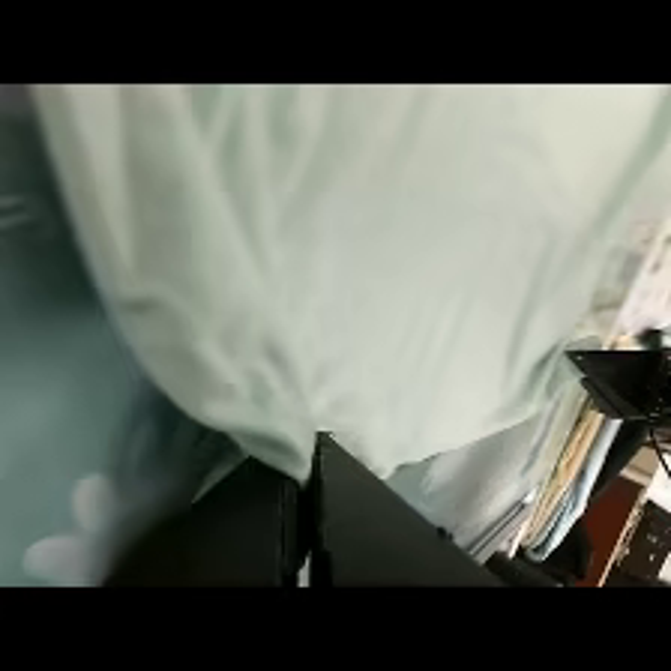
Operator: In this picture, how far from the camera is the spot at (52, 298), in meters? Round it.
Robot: 0.17 meters
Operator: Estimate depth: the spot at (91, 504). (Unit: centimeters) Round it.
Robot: 21 centimeters
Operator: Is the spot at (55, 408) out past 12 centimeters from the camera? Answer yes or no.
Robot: yes
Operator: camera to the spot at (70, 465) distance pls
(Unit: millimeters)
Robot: 200 millimeters
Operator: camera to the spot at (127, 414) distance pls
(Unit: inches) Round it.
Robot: 8 inches
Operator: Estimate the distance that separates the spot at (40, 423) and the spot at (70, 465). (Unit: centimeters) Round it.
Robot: 2 centimeters
